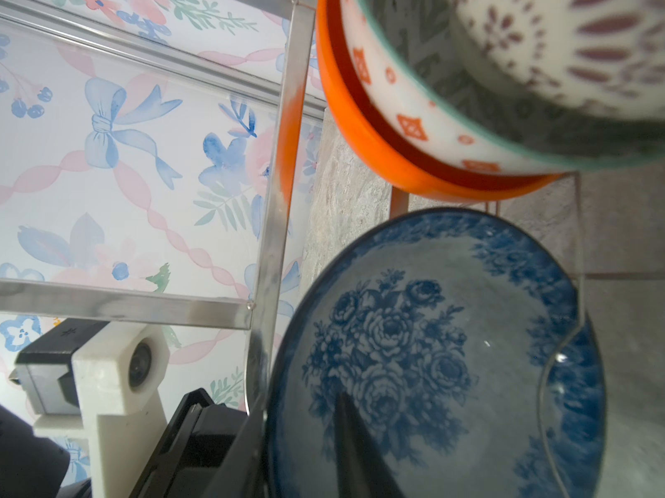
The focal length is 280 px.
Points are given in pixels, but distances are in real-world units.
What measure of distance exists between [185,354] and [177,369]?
0.032m

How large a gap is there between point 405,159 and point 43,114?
62.3 cm

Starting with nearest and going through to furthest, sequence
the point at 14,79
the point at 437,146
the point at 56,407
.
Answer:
the point at 437,146
the point at 56,407
the point at 14,79

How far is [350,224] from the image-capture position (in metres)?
0.388

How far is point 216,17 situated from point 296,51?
0.349m

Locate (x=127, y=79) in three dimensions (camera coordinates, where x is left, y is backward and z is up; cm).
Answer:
(36.3, -45.8, 28.1)

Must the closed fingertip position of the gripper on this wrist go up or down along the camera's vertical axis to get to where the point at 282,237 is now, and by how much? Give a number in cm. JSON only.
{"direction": "up", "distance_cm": 5.6}

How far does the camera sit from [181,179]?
50.6cm

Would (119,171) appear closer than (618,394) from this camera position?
No

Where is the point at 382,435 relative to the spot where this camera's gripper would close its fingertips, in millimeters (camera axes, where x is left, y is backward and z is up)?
(-30, -14, -15)

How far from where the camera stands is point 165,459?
0.134 m

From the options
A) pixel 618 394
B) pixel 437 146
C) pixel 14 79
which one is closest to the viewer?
pixel 437 146

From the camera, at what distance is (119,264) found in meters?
0.467

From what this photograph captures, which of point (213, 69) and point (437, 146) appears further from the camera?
point (213, 69)

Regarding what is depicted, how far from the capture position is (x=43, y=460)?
0.142 m

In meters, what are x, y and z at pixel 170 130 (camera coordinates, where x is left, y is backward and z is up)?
(0.304, -0.492, 0.208)

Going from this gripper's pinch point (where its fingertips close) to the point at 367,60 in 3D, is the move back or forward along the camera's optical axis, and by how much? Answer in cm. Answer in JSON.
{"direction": "back", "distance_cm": 2.3}

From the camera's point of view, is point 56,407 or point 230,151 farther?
point 230,151

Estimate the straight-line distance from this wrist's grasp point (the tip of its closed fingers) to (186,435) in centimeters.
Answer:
9.5

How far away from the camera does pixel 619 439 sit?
131 millimetres

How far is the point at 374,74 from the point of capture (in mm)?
71

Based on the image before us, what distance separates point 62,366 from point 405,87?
0.147 metres

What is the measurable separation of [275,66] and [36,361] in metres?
0.512

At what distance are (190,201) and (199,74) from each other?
216 millimetres

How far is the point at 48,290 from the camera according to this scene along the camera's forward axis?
105 mm

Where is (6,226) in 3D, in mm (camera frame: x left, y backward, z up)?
(527, -396, 35)

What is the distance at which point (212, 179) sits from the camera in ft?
1.734
